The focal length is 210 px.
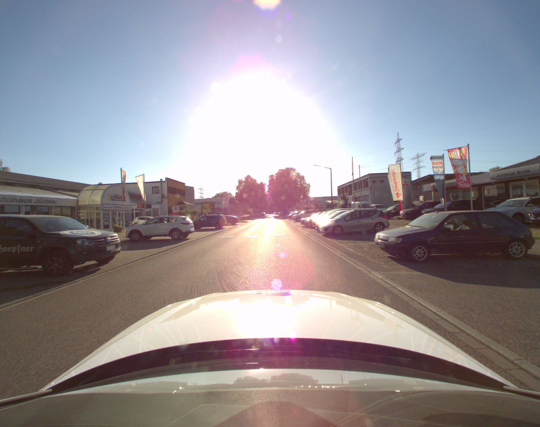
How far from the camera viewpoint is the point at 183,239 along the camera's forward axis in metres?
15.0

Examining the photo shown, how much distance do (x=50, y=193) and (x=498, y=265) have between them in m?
32.6

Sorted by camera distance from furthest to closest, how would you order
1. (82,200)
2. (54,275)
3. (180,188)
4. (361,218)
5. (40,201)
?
(180,188)
(82,200)
(40,201)
(361,218)
(54,275)

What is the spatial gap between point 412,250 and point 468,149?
13902 millimetres

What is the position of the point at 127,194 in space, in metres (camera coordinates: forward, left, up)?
(24.67, 16.62, 2.13)

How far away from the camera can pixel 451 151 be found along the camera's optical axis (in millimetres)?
14949

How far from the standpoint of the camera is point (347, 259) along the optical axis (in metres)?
6.71

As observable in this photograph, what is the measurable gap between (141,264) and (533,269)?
10.4m

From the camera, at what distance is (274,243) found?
10.7 meters

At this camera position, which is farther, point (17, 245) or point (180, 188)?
point (180, 188)

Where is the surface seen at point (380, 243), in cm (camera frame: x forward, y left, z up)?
(653, -341, -90)

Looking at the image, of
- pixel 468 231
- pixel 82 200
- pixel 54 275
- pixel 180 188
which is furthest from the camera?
pixel 180 188

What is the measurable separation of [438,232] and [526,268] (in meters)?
1.67

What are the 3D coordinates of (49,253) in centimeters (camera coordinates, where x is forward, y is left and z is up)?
(639, 659, -118)

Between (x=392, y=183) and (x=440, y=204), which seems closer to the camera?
(x=440, y=204)

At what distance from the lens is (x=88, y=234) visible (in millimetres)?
6739

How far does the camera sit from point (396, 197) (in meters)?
22.6

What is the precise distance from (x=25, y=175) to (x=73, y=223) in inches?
1330

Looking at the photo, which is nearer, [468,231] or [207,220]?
[468,231]

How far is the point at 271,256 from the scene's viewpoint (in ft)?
24.3

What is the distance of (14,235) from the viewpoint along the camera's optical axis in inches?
247

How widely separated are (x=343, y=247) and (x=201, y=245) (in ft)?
23.4

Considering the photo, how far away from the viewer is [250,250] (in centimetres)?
885
